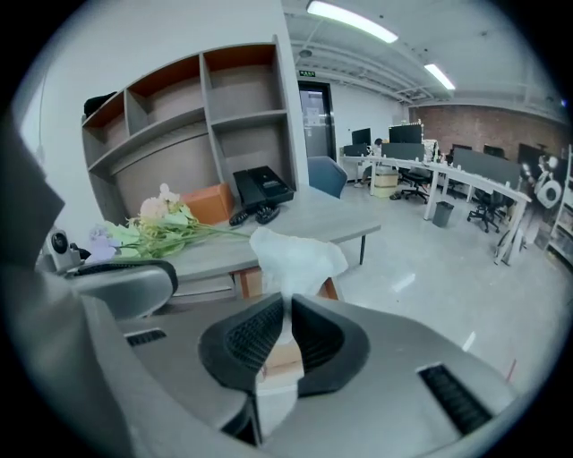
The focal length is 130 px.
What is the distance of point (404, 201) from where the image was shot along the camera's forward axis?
81.08 inches

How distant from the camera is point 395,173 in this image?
2099 millimetres

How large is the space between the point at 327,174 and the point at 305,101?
2946 mm

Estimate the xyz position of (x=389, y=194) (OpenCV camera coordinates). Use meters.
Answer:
(2.127, -0.634, 2.307)

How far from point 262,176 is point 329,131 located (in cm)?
363.1

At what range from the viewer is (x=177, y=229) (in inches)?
8.95

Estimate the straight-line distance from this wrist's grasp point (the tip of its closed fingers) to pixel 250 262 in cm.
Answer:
9.0

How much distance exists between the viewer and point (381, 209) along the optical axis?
6.215ft

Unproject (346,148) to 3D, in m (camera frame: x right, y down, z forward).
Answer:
(1.475, -1.861, 2.829)

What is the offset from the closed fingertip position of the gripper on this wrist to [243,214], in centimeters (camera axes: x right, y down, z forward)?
(-8.7, -7.8, 18.2)

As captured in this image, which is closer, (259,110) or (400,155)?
(259,110)

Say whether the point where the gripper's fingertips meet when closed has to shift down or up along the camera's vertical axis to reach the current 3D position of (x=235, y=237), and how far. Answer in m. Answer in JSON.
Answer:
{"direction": "up", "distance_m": 0.030}

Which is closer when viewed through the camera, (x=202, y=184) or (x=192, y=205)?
(x=192, y=205)

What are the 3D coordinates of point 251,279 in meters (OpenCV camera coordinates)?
(-0.082, 0.127, 0.296)

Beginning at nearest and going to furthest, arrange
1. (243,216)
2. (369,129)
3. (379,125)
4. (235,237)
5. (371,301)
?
(235,237)
(243,216)
(371,301)
(369,129)
(379,125)

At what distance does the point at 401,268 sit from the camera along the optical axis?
899 millimetres

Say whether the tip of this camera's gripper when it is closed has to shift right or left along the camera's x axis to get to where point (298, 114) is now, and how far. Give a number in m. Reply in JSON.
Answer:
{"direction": "right", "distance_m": 0.059}

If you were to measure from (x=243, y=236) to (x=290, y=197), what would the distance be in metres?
0.159

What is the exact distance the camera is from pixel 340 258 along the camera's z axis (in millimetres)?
117

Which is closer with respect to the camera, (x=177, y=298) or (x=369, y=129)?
(x=177, y=298)

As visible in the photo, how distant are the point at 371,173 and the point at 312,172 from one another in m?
2.708

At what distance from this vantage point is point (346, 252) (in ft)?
3.910

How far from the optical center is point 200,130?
410 millimetres

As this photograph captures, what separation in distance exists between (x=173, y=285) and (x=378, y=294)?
3.593ft

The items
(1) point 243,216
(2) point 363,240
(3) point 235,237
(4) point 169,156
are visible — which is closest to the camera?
(3) point 235,237

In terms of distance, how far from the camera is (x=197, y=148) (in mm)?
444

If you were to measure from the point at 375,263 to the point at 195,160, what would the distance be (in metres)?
1.414
